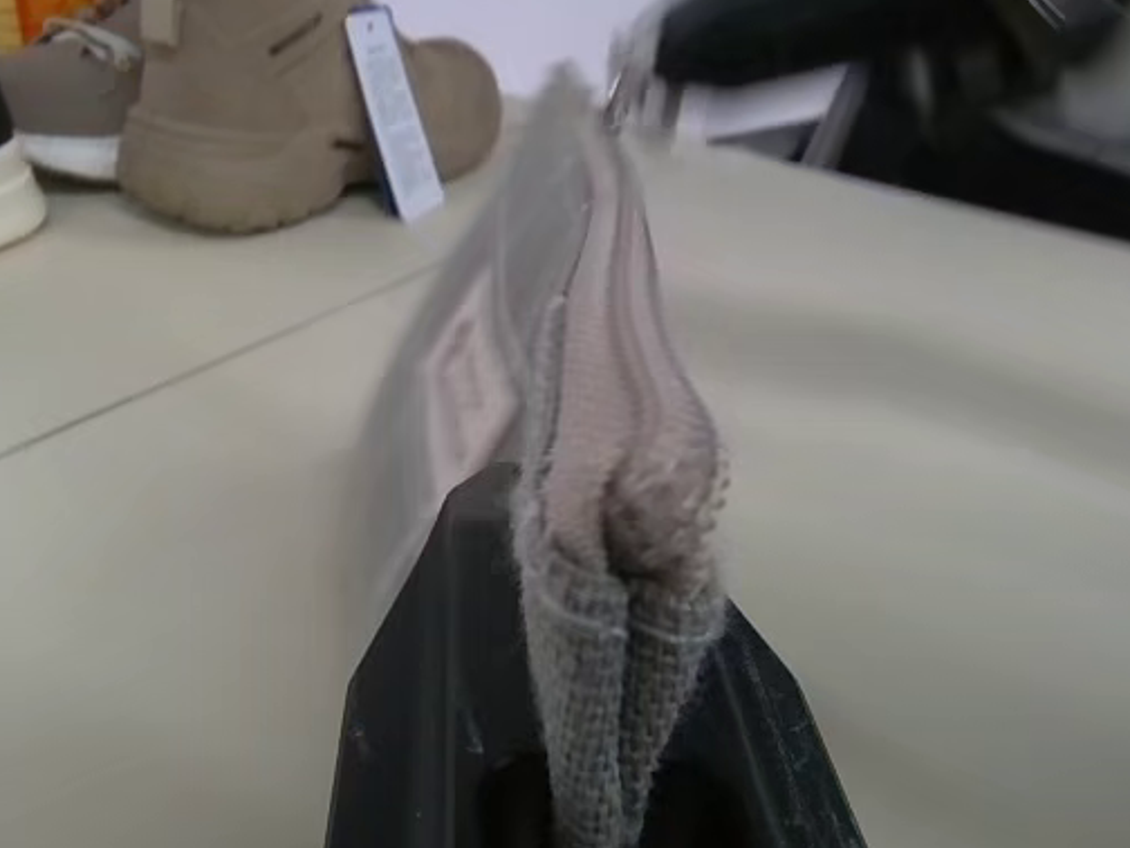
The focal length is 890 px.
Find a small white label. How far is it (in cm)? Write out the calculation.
Position in the image: (406, 164)
Endpoints: (362, 11), (423, 215)
Size in pixels = √((423 − 362)² + (215 − 11)²) = 213 px
True size ≈ 10.0 cm
Distance from the camera = focal length × true size / size in pixels = 890 × 10.0 / 213 = 41.8 cm
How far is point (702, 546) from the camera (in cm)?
5.7
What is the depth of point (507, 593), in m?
0.069
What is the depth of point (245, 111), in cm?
38.2
